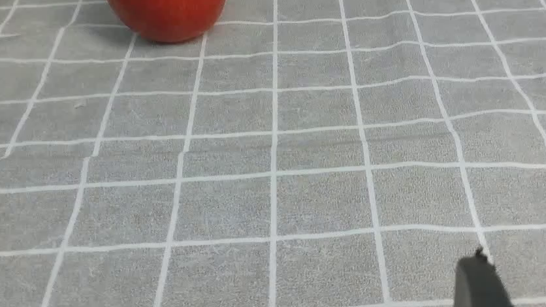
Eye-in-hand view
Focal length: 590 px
**Question:** How far from the camera would you say the spot at (321, 66) is (m)? No need to be exact. Number only.
**Answer:** 0.38

**Question:** Please compare the spot at (226, 262) and the spot at (67, 130) and say which is nearer to the camera.
**Answer:** spot at (226, 262)

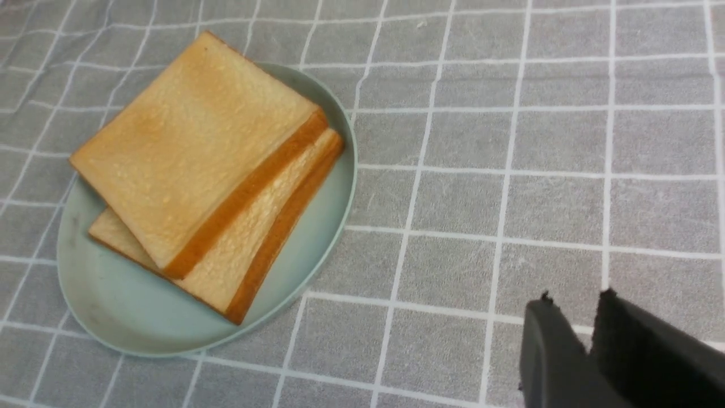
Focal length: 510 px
**Question:** How far from the camera would you say the spot at (689, 98) is (m)? No need to be exact. Number only.
**Answer:** 0.26

